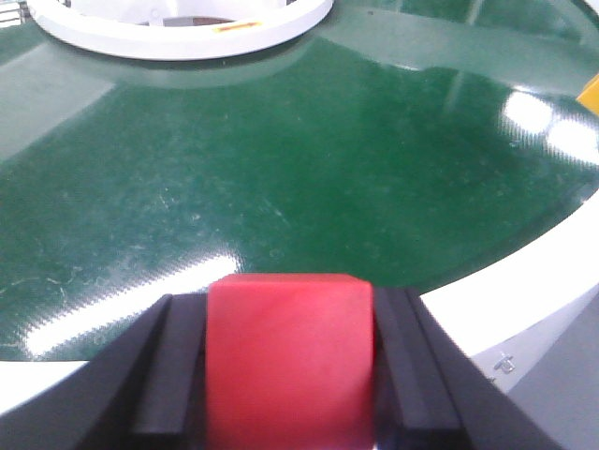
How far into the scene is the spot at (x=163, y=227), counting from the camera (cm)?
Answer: Roughly 46.8 cm from the viewpoint.
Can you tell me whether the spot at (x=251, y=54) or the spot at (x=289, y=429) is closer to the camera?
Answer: The spot at (x=289, y=429) is the nearer one.
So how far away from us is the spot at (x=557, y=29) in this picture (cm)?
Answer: Approximately 81.9 cm.
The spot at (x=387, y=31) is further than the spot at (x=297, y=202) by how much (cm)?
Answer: Around 30.3 cm, I think.
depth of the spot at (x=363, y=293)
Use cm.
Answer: 9.7 cm.
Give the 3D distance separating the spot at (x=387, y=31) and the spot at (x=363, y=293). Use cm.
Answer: Just about 78.5 cm.
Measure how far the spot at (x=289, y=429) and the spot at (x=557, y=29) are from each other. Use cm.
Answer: Estimated: 93.7 cm.
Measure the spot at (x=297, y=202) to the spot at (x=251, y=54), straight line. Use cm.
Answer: The distance is about 33.8 cm.
